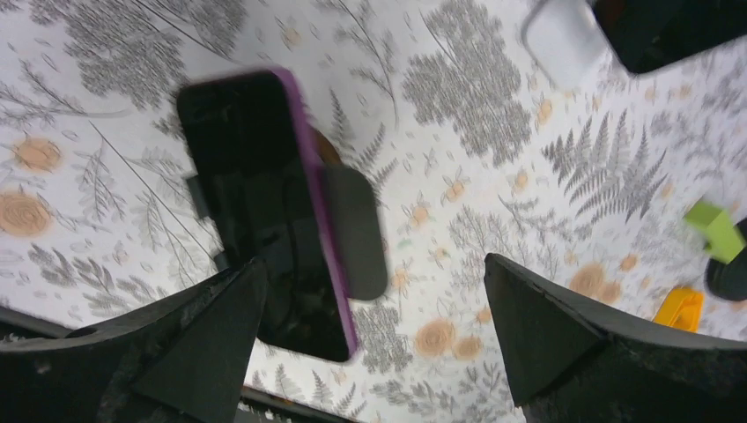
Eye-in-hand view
If the green block at [706, 216] were shoved straight toward the phone at [242, 116], which way would it slide in the camera's view, right or left?
Left

Moving the green block at [706, 216] and the phone at [242, 116] only sideways so that one eclipses the other as seen from the camera, which does the eclipsing, the phone at [242, 116] or the green block at [706, 216]?
The phone

To slide the green block at [706, 216] toward the phone at [242, 116], which way do I push it, right or left, from the camera's view?
Left

